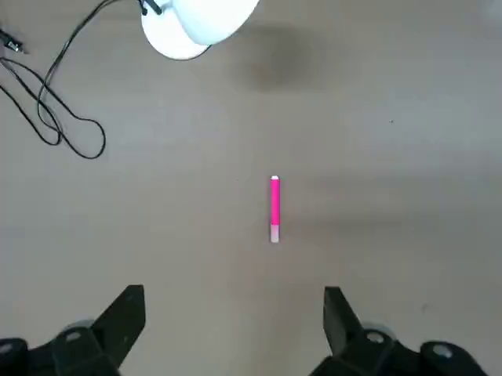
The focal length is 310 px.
Please state the horizontal and vertical adjustment that aligns the gripper's axis with the white desk lamp.
Go 4.7 cm left and 20.5 cm up.
What is the forward (approach-axis) distance from the jaw tips to the white desk lamp?
The white desk lamp is 17.7 cm ahead.
